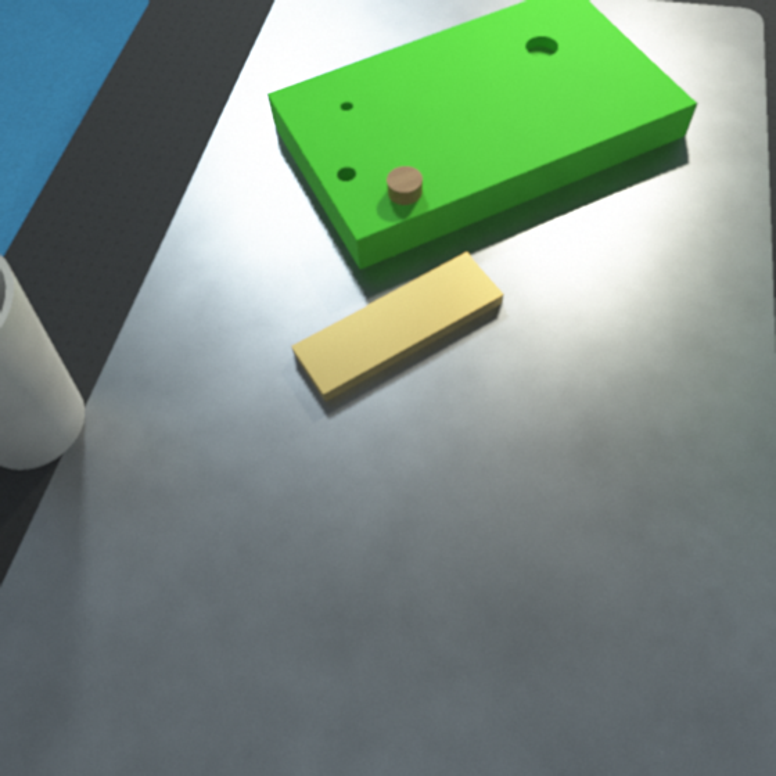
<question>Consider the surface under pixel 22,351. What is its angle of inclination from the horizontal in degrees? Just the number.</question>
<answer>84</answer>
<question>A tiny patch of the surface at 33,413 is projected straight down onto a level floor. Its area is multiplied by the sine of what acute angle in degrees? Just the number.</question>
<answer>6</answer>
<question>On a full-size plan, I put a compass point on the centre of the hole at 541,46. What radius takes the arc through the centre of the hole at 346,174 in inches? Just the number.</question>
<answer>6</answer>
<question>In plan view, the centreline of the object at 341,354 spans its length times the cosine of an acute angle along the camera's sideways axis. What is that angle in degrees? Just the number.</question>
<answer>32</answer>
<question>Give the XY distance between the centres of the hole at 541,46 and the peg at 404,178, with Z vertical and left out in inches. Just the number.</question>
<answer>6</answer>
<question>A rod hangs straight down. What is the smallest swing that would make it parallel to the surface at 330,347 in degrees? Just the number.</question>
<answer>90</answer>
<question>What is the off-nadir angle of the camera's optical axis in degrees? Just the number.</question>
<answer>30</answer>
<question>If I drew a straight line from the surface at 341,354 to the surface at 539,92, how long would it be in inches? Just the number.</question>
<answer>8</answer>
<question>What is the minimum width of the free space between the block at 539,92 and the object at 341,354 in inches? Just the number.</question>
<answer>1</answer>
